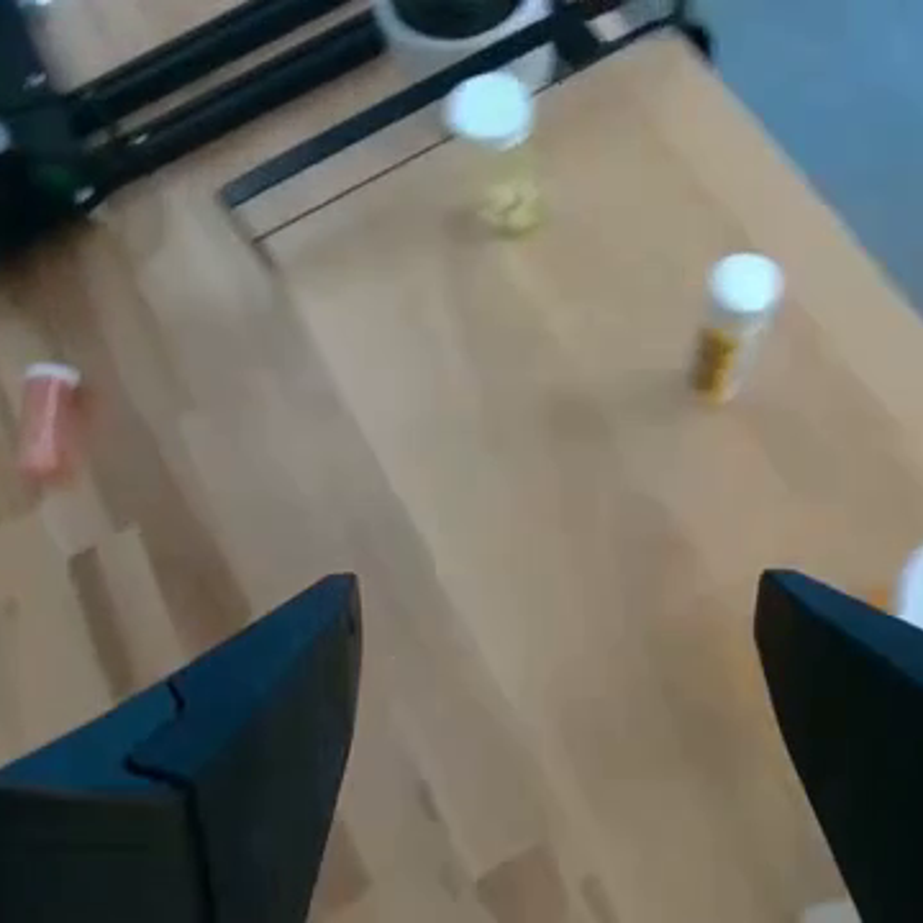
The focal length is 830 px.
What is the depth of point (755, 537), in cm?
27.7
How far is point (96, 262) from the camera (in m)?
0.519
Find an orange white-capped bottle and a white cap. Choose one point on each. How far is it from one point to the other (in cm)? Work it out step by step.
Orange white-capped bottle: at (52, 383), depth ≈ 47.5 cm
White cap: at (485, 111), depth ≈ 27.3 cm
Offset in the image plane ≈ 26.0 cm
Depth offset = 47.5 − 27.3 = 20.2 cm
Distance = √(offset in the image plane² + depth offset²) = √(26.0² + 20.2²) = 32.9 cm
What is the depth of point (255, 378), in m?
0.482
